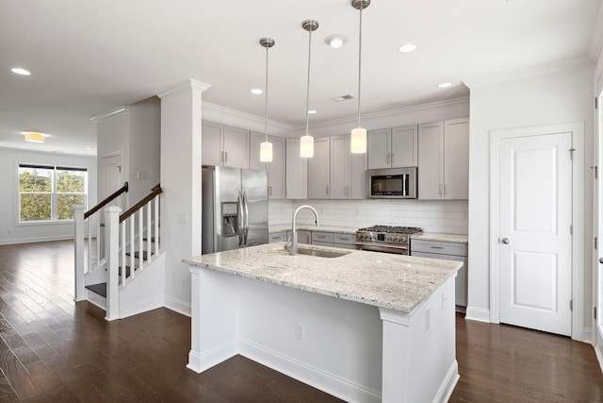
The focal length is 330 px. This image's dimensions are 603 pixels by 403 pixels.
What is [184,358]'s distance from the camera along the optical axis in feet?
9.29

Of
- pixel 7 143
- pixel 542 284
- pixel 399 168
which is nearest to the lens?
pixel 542 284

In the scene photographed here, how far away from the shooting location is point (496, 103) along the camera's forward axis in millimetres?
3582

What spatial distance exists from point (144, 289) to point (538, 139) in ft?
15.3

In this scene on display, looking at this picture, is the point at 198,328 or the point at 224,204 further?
the point at 224,204

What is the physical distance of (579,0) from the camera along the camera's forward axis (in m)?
2.24

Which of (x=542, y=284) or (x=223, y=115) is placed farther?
(x=223, y=115)

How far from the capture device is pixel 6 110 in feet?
16.7

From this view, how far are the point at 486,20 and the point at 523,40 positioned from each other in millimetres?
572

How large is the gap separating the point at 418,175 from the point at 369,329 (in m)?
2.93

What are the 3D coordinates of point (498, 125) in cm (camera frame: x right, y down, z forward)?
(211, -82, 357)

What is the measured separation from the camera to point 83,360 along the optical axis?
2803 mm

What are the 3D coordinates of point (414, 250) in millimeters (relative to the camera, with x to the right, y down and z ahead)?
(1423, 619, 4219)

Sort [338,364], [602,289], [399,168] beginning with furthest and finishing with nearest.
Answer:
[399,168]
[602,289]
[338,364]

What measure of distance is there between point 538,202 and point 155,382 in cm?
382

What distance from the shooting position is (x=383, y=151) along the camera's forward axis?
4.83 meters

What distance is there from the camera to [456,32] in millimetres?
2658

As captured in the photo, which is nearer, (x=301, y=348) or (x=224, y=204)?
(x=301, y=348)

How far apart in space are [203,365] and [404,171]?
343cm

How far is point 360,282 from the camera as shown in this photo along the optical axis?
6.35 ft

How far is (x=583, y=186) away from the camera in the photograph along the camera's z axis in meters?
3.14

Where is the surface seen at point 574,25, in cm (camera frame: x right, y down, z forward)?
(210, -135, 257)

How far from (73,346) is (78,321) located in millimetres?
719
